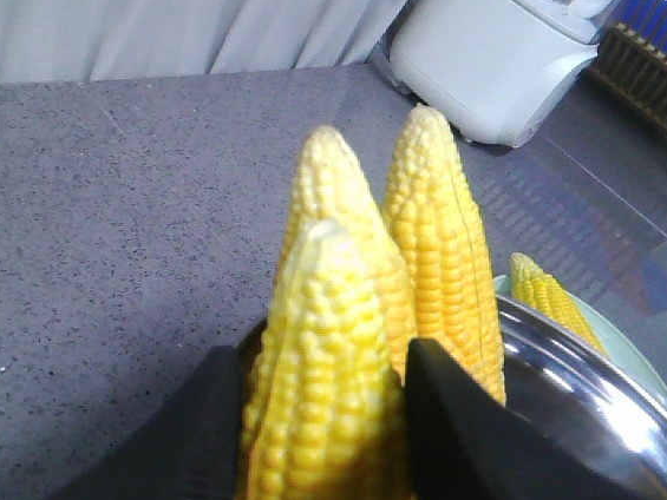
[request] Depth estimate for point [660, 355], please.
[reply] Point [660, 355] sits about 23.6 in away.
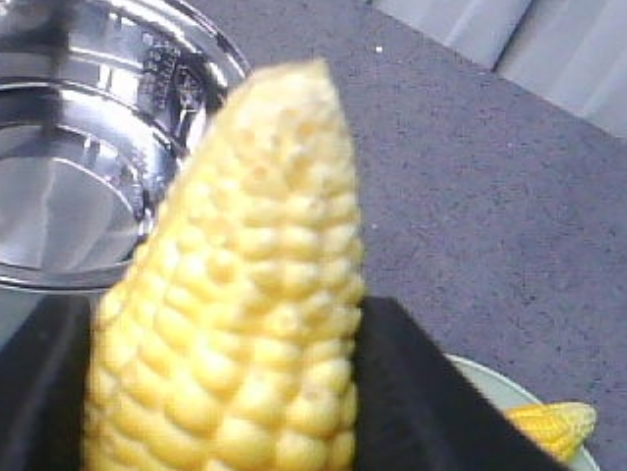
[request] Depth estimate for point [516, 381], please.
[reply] Point [516, 381] sits about 25.4 in away.
